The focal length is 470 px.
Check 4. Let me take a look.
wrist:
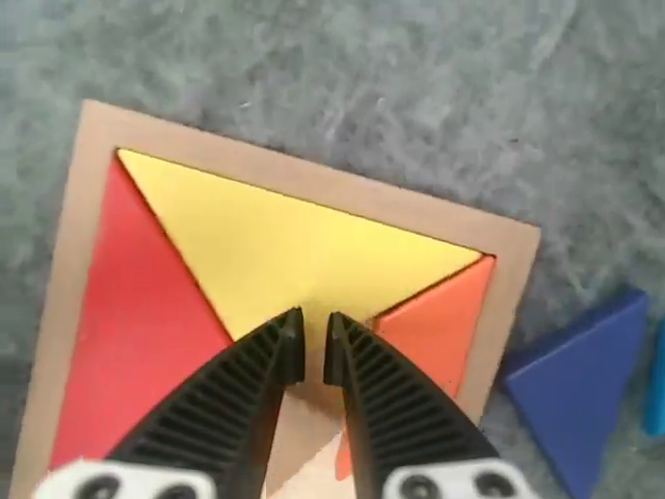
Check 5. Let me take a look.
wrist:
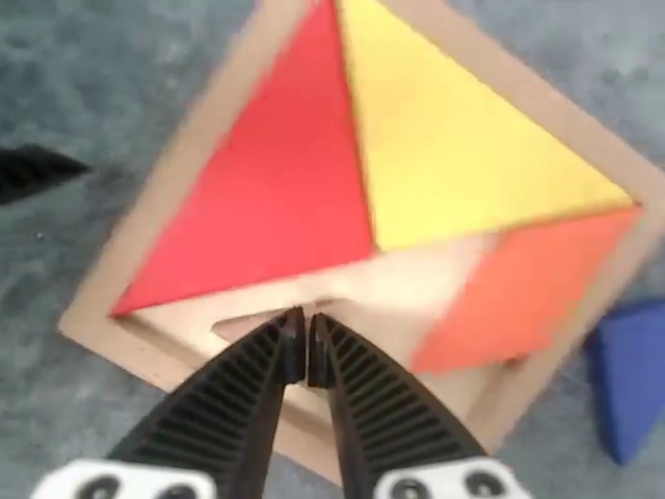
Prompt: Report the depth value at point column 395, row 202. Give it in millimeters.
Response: about 120mm

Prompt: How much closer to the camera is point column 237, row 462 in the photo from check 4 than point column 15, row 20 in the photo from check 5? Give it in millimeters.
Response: 36mm

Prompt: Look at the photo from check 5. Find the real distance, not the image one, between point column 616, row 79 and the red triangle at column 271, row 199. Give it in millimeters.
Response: about 100mm

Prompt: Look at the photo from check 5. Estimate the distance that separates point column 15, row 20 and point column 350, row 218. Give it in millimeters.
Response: about 95mm

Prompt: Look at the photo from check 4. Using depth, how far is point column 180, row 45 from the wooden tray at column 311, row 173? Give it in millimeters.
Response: about 50mm

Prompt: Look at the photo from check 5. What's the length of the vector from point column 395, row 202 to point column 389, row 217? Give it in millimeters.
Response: about 4mm

